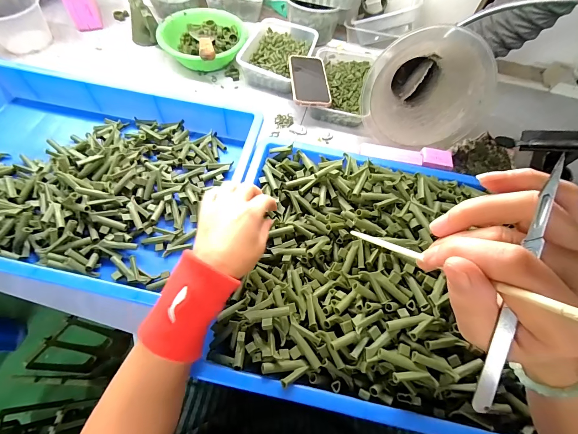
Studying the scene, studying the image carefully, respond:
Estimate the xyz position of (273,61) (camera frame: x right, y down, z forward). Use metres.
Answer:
(-0.037, -0.374, 0.686)

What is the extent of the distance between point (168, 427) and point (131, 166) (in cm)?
39.1

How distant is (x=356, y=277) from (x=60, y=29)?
0.968m

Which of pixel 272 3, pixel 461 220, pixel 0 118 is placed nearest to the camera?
pixel 461 220

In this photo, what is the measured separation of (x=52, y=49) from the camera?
0.698 metres

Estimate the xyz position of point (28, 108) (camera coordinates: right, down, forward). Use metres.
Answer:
(-0.548, -0.229, 0.599)

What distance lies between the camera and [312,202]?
46.0cm

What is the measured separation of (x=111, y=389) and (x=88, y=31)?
88.9cm

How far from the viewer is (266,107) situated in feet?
2.118

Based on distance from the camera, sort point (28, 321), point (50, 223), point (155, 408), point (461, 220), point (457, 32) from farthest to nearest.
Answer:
point (28, 321), point (457, 32), point (50, 223), point (155, 408), point (461, 220)

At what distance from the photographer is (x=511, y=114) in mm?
750

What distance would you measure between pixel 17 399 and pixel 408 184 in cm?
155.5

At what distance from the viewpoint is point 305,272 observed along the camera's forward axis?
40.9 cm

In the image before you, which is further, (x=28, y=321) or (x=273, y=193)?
(x=28, y=321)

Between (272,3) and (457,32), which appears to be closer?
(457,32)

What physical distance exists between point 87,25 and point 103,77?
23.5 cm

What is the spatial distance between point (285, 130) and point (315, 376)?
0.473 m

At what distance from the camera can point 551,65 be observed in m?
0.794

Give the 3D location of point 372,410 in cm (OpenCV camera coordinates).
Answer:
(9.0, 20.8, 30.7)

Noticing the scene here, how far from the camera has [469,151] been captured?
62.1cm

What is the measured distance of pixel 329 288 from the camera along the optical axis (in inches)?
15.44

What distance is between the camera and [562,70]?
2.544 feet

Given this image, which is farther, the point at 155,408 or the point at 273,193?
the point at 273,193
